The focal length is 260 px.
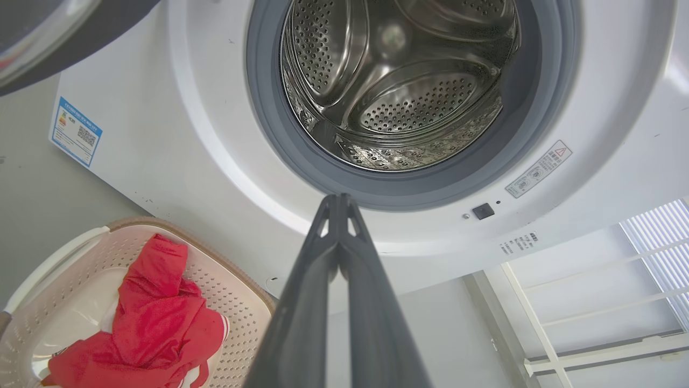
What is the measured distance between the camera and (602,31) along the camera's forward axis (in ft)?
0.74

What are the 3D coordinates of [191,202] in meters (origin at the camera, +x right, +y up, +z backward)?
(-0.248, -0.024, -0.433)

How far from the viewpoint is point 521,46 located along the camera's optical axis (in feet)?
0.89

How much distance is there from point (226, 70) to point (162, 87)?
0.08 meters

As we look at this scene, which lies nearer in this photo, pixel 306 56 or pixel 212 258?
pixel 212 258

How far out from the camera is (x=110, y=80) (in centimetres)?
31.9

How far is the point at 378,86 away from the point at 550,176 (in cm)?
45.2

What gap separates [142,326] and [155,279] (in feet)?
0.20

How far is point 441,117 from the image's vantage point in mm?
705

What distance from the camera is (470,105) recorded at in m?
0.67

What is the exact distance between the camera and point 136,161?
1.312ft

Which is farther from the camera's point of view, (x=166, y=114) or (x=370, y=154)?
(x=370, y=154)

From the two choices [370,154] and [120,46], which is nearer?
[120,46]

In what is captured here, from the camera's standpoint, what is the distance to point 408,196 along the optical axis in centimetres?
37.6

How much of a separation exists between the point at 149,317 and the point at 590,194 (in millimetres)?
594

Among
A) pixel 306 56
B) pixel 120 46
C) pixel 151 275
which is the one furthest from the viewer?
pixel 306 56

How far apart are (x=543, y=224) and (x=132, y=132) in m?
0.57

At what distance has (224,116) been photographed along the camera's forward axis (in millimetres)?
347

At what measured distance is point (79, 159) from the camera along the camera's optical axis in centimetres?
42.2

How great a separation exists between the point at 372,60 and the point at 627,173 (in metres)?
0.52

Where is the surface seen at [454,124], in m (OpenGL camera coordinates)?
(0.289, 0.164, -0.684)

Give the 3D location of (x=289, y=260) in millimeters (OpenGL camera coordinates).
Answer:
(-97, -131, -481)

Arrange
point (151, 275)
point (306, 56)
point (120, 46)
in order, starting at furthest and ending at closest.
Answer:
1. point (306, 56)
2. point (151, 275)
3. point (120, 46)
